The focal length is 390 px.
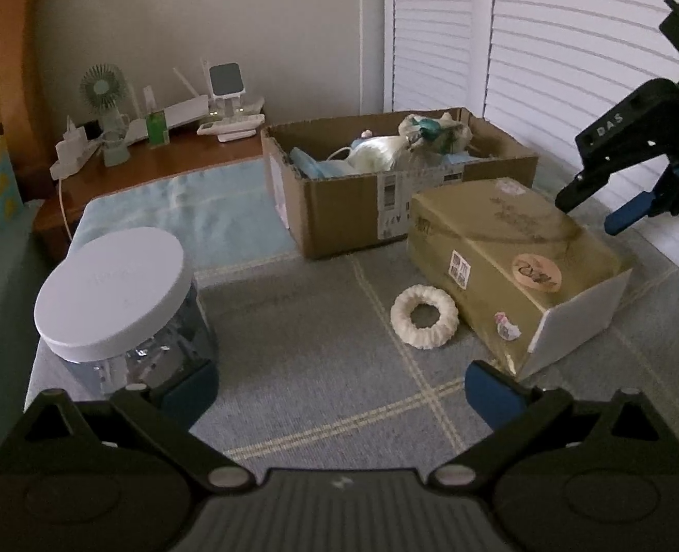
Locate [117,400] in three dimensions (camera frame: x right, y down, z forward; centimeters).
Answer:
(-5.7, 3.2, 8.3)

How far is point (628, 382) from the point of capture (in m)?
0.19

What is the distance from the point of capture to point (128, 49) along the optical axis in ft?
2.31

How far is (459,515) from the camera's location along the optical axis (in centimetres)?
4.9

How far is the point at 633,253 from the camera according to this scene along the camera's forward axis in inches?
11.43

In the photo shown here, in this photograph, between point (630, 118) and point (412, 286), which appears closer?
point (630, 118)

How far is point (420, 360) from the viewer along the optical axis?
0.22 m

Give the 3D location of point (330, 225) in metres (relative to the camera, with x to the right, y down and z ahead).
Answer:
(-0.007, -0.037, 0.279)

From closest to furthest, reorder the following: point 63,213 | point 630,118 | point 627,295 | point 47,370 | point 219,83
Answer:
point 630,118, point 47,370, point 627,295, point 63,213, point 219,83

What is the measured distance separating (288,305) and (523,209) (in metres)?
0.17

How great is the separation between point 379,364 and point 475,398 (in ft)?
0.34

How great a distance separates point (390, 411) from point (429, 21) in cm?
77.6

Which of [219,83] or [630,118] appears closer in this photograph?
[630,118]

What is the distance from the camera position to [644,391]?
0.18 m

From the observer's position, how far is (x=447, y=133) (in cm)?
30.9

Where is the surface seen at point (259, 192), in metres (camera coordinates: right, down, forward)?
(-0.083, -0.087, 0.391)

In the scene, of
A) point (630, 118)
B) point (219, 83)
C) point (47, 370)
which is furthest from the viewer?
point (219, 83)

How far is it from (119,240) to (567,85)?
502 mm

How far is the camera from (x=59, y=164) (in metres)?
0.62

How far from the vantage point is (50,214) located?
0.53 meters

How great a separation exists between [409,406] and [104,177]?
68.5 centimetres

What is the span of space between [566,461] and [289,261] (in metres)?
0.26

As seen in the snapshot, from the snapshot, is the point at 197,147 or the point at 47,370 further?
the point at 197,147
